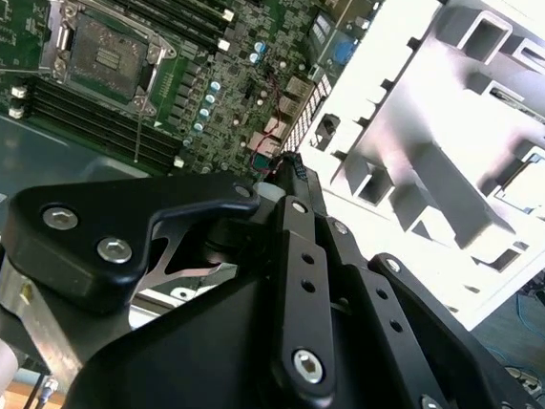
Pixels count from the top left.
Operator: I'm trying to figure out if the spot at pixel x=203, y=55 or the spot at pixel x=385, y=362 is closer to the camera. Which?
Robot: The spot at pixel x=385, y=362 is closer to the camera.
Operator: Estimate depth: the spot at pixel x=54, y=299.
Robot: Its depth is about 7.2 cm.
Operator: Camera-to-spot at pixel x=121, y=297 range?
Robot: It's roughly 7.4 cm from the lens.
